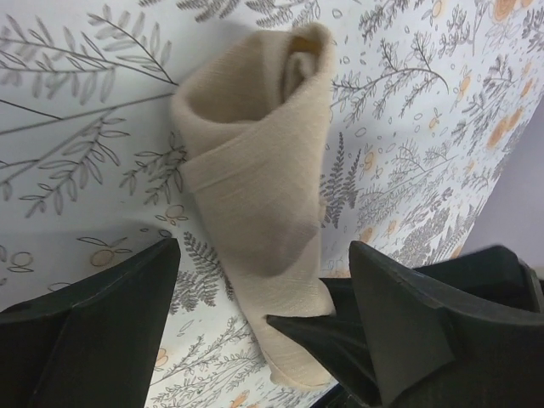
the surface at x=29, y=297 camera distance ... 120mm
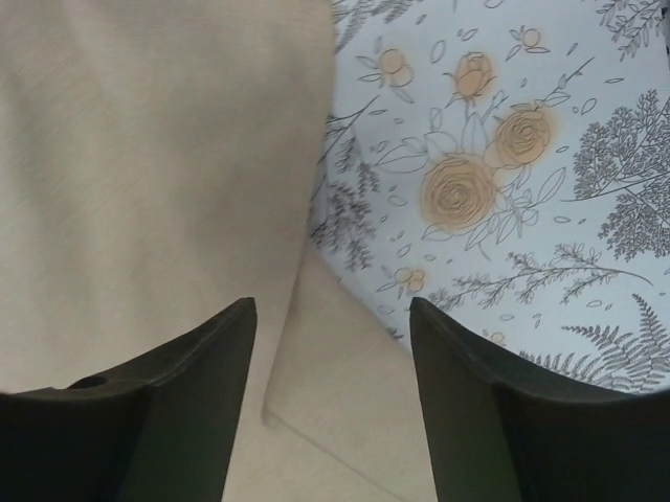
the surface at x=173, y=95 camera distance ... 187mm
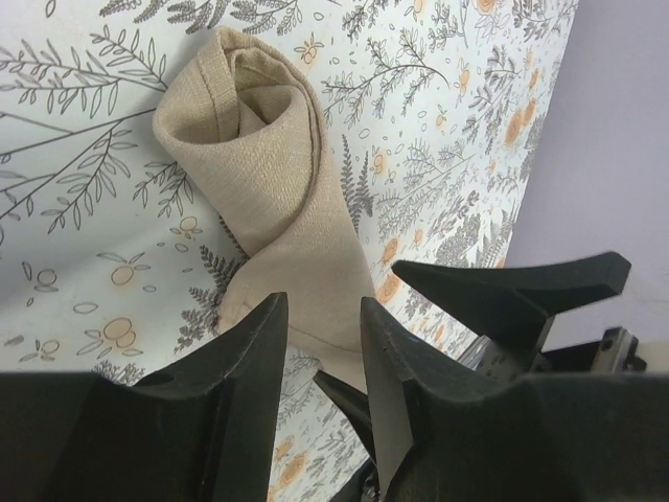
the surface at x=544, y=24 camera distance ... 402mm
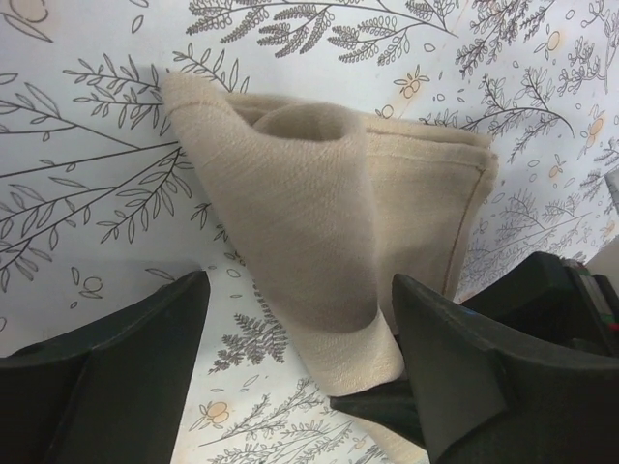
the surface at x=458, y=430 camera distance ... 86mm
